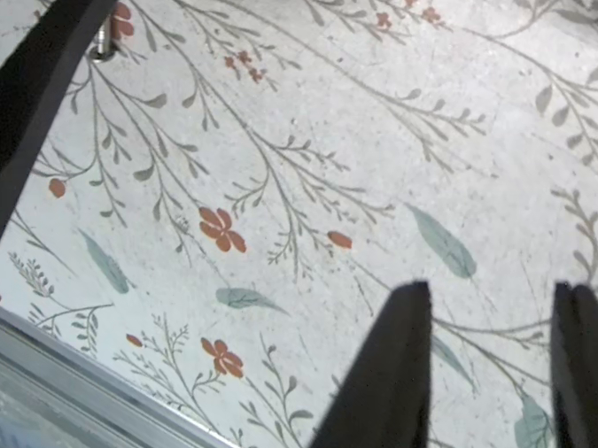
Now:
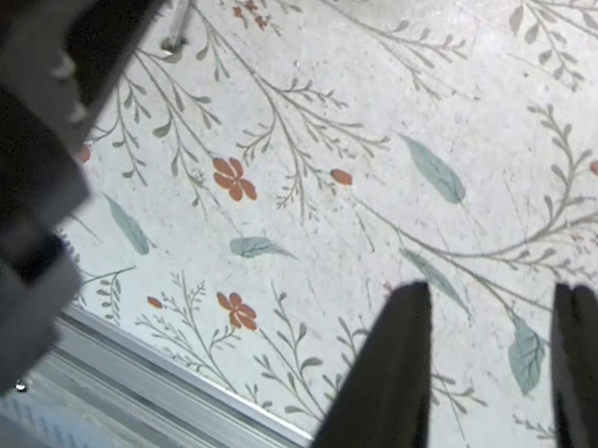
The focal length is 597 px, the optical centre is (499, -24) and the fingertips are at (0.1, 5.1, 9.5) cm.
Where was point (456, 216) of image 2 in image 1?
[464, 290]
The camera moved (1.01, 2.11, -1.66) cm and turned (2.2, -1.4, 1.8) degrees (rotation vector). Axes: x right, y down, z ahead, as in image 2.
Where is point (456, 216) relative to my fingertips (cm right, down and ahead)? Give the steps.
In image 1: (464, 290)
Lens distortion: small
Without the rotation = (464, 290) rotated by (-2.2, 1.4, -1.8) degrees = (488, 320)
Disparity in y = 320 - 216 = 104 px
Pixels from centre = 320 - (-24) = 344 px
Depth = (focal length * move down - pixels from centre * move ahead) / disparity = (597 * 2.11 - 344 * (-1.66)) / 104 = (1259.67 - (-571.04)) / 104 = 1830.71 / 104 = 17.6 cm
Right of the camera ~ -1.3 cm
Down from the camera ~ 6.6 cm
From the fingertips = (right, down, depth) - fingertips = (-1.3, 6.6, 17.6) - (0.1, 5.1, 9.5) = (-1.4, 1.5, 8.1) cm
Between the fingers? no
